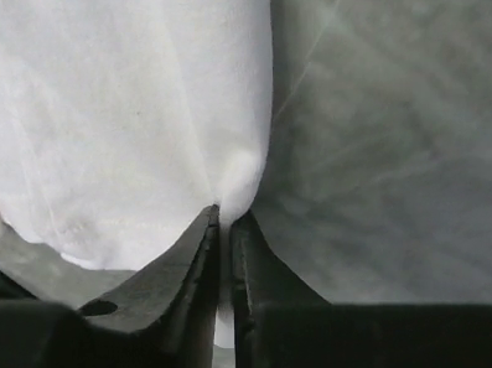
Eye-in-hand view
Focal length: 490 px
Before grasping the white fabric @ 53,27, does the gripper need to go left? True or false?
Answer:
true
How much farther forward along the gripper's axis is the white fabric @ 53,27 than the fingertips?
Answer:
around 3.2 cm
